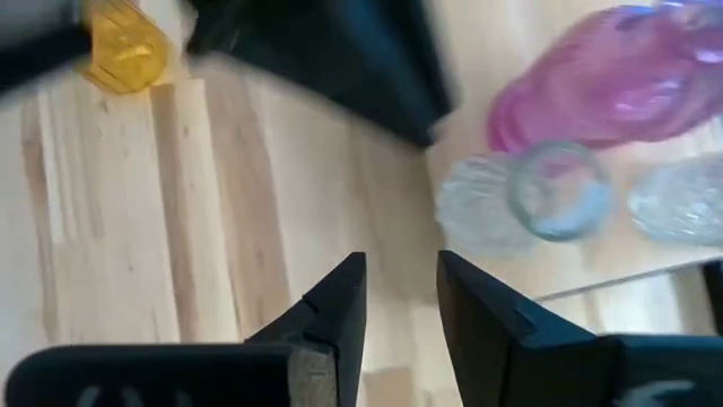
Input: How deep is the yellow vase at (129, 60) relative to the fingertips, in the gripper's pointing direction?
1. 0.184 m
2. 0.089 m
Output: 1. 0.184 m
Input: What is the projected distance from the fingertips to the pink vase at (621, 86) along the approach direction?
1. 0.014 m
2. 0.006 m
3. 0.067 m
4. 0.031 m
Output: 3. 0.067 m
Input: Do we move right or left to line up with the yellow vase at (129, 60)?
1. left
2. right
Output: 1. left
Input: From the gripper's perspective, how far above or below its aim is the pink vase at (621, 86)?
1. down: 0.048 m
2. up: 0.048 m
Output: 2. up: 0.048 m
Input: Should the gripper go up or down in the onboard camera view so it's aimed squarely at the yellow vase at (129, 60)?
1. down
2. up
Output: 2. up
Input: Where's the pink vase at (621, 86) relative to the claw, left or right?
1. left
2. right
Output: 2. right
